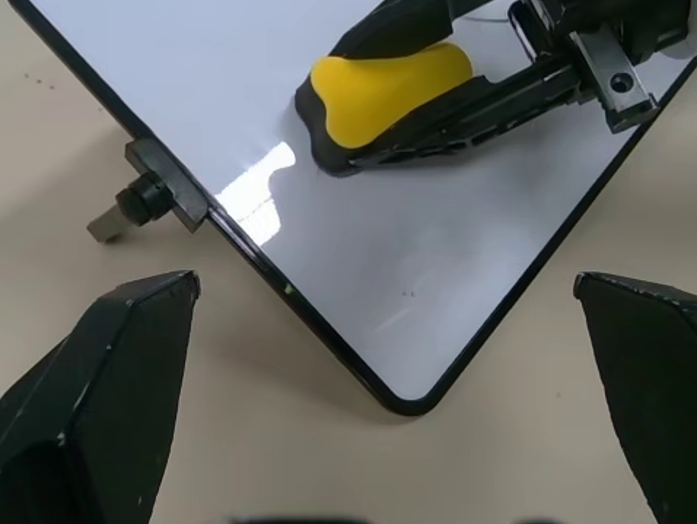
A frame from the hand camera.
Query: What's the depth of the point at x=495, y=232 in this frame?
Result: Approximately 21.8 cm.
Query: From where this photo was taken, how far away is the point at x=41, y=9?
Result: Depth: 17.9 cm.
Query: Please report the distance between the lens and the point at x=318, y=415.
Result: I'd estimate 20.6 cm.
Query: The point at x=334, y=50 is how far from the camera?
Result: 19.4 cm from the camera.
